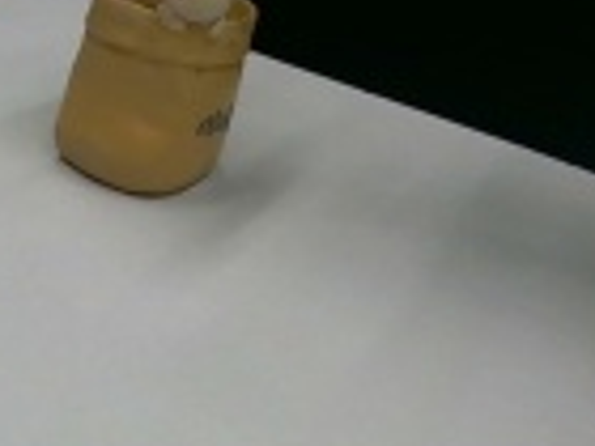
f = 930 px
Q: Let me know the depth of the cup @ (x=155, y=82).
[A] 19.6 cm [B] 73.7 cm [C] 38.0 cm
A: [C] 38.0 cm
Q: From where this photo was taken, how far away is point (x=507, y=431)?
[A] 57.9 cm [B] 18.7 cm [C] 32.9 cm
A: [C] 32.9 cm
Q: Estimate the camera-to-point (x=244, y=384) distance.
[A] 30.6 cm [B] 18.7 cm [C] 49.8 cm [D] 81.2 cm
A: [A] 30.6 cm
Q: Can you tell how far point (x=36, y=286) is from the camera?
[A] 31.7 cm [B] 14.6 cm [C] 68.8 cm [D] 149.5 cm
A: [A] 31.7 cm
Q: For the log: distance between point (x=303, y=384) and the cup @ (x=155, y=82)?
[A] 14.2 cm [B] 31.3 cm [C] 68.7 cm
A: [A] 14.2 cm
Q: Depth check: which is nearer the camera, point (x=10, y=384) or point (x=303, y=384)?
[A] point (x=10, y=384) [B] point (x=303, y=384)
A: [A] point (x=10, y=384)
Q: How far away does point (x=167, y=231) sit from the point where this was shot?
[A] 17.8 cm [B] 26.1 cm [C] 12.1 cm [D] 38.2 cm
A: [D] 38.2 cm
